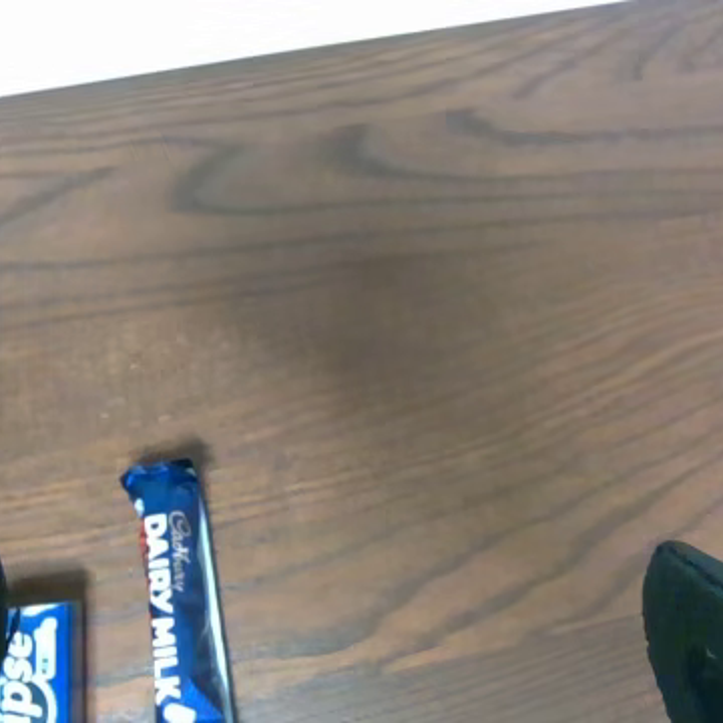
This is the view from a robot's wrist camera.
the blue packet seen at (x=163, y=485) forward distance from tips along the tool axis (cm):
17.0
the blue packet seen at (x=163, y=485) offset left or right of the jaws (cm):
left 6.9
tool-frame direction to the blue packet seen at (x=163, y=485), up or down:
down
